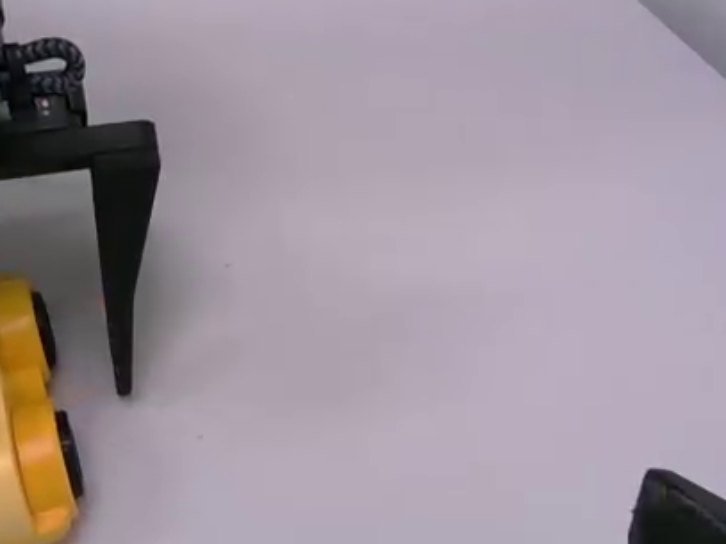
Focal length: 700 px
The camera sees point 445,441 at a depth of 0.25 meters.
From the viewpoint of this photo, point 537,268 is 0.31 meters away.
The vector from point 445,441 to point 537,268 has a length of 0.10 meters.
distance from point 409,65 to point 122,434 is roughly 0.26 meters
